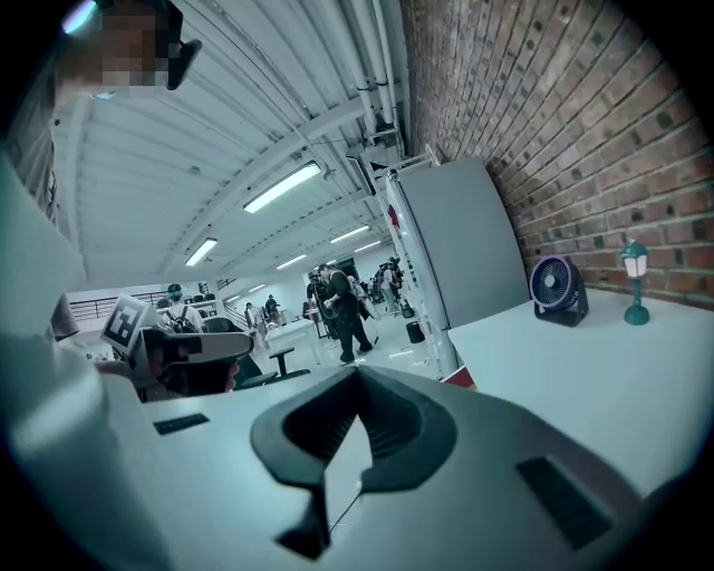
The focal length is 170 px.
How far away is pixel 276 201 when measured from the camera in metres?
2.602

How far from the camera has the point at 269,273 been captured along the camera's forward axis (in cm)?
386.8

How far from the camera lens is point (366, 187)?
2702 millimetres

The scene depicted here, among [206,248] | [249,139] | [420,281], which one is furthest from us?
[206,248]

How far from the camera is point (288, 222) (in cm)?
347.2

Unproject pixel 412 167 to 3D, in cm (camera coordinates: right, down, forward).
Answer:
(47.6, -99.6, 124.3)

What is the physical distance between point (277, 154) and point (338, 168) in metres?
1.105

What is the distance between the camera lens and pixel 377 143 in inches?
65.13

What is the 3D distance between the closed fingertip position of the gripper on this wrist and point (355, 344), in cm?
297.4

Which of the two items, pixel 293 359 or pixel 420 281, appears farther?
pixel 293 359

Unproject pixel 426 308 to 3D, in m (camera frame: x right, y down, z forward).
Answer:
(0.478, 0.164, 1.098)

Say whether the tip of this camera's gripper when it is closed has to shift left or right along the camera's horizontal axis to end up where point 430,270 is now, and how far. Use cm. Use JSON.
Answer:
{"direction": "right", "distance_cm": 36.0}

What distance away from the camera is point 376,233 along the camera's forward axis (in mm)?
3927

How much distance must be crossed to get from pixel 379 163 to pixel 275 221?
7.842 feet

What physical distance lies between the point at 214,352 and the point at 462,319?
0.914 m

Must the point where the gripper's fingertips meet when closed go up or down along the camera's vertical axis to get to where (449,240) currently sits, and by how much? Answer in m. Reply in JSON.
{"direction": "up", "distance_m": 0.264}

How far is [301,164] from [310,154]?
0.197 metres

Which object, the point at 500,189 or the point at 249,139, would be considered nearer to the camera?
the point at 500,189

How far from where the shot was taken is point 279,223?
3.372 metres

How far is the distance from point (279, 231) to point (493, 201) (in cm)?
398.6

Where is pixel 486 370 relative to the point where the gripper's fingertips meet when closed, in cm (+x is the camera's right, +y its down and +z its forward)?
(31.9, 15.4, 21.3)

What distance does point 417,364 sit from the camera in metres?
1.645

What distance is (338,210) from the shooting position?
3447mm

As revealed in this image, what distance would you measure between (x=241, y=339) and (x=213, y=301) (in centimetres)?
520.8

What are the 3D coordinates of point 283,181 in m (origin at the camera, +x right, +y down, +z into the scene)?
(-0.854, -1.215, 1.727)

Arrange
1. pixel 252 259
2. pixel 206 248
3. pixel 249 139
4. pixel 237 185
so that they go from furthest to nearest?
pixel 252 259
pixel 206 248
pixel 237 185
pixel 249 139

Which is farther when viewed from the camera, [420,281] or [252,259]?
[252,259]
